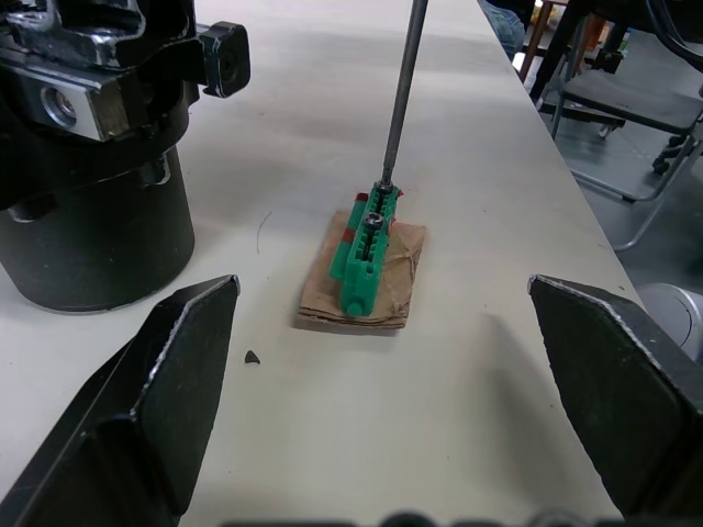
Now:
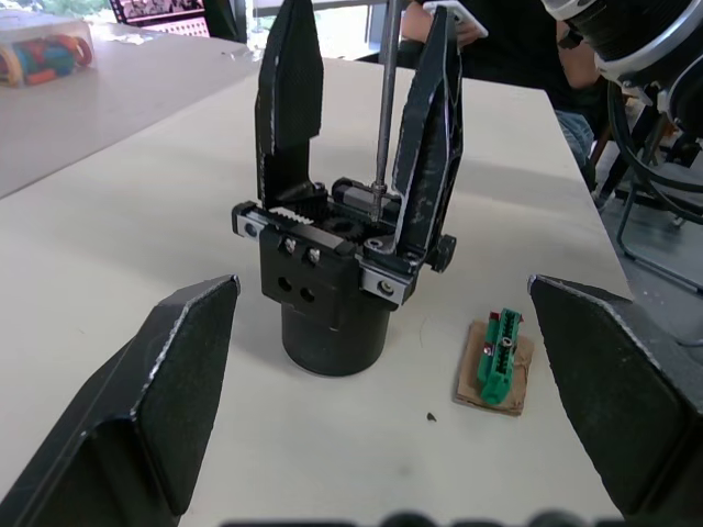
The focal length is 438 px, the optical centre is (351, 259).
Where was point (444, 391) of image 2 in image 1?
[281, 310]
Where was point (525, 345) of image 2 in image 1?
[413, 233]
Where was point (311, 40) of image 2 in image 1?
out of view
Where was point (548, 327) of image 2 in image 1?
on the gripper
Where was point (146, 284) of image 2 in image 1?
out of view
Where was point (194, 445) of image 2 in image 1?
on the gripper
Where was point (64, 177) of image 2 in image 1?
out of view
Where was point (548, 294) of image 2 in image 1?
on the gripper
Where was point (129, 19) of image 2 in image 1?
out of view
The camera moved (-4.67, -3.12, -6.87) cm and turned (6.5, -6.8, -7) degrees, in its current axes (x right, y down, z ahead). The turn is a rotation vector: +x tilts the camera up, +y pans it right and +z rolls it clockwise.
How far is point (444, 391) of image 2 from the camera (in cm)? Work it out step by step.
Same point in image 1: (281, 310)
Lens distortion: small
Corrected for the turn = (281, 310) rotated by (-6.5, 6.8, 7) degrees = (324, 354)
Parallax in x = 324 - 444 = -120 px
Pixels from centre = 324 - 351 = -27 px
Depth = (focal length * move right - pixels from centre * move ahead) / parallax = (438 * (-4.67) - (-27) * (-6.87)) / (-120) = (-2045.46 - 185.49) / (-120) = -2230.95 / (-120) = 18.6 cm
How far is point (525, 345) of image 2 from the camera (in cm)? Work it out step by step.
Same point in image 1: (413, 233)
Lens distortion: small
Corrected for the turn = (413, 233) rotated by (-6.5, 6.8, 7) degrees = (467, 294)
Parallax in x = 467 - 525 = -58 px
Pixels from centre = 467 - 351 = 116 px
Depth = (focal length * move right - pixels from centre * move ahead) / parallax = (438 * (-4.67) - 116 * (-6.87)) / (-58) = (-2045.46 - (-796.92)) / (-58) = -1248.54 / (-58) = 21.5 cm
